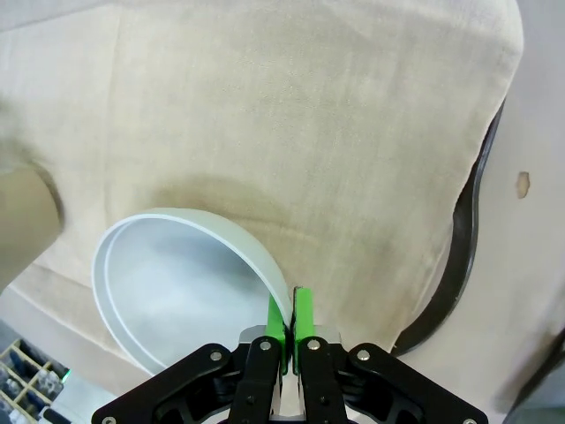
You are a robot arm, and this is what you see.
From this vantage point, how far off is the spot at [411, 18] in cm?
11.9 cm
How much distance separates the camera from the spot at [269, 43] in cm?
14.1 cm
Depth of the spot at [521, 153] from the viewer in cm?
13.8 cm
